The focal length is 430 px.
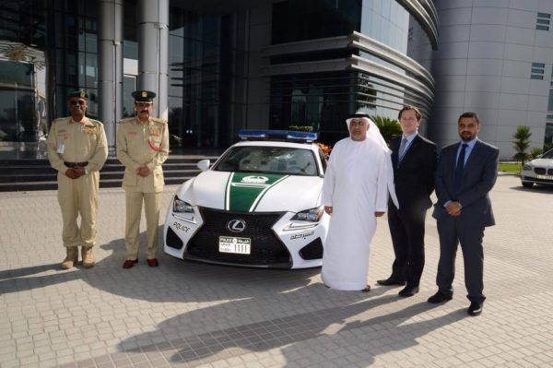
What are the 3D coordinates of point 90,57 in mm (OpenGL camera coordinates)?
(-8417, 5723, -19391)

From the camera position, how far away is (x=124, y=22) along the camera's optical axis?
2033 centimetres

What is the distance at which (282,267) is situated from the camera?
4.39 metres

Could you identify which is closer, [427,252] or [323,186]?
[323,186]

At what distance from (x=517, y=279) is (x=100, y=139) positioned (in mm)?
5408

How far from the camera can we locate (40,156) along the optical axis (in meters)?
12.8

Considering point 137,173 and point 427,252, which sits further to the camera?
point 427,252

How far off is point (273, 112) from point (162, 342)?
21.5m

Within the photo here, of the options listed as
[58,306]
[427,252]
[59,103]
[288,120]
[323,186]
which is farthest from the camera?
[288,120]

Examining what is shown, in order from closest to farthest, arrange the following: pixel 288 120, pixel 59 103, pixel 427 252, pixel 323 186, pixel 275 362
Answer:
pixel 275 362 < pixel 323 186 < pixel 427 252 < pixel 59 103 < pixel 288 120

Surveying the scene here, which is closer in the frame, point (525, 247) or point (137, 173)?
point (137, 173)

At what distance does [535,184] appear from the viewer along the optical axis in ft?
55.6

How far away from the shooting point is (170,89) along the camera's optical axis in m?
22.2

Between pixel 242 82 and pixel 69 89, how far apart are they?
31.2 feet

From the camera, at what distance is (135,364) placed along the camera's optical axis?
119 inches

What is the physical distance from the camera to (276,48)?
23.2 metres

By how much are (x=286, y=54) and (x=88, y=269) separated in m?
19.9

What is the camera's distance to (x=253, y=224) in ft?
14.5

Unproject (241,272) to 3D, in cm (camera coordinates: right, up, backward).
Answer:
(-41, -105, -505)

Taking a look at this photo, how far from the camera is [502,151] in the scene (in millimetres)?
37281

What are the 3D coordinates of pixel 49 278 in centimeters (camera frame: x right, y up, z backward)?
(-246, -103, -464)

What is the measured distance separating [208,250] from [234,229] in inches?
14.8

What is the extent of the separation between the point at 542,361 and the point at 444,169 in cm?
186
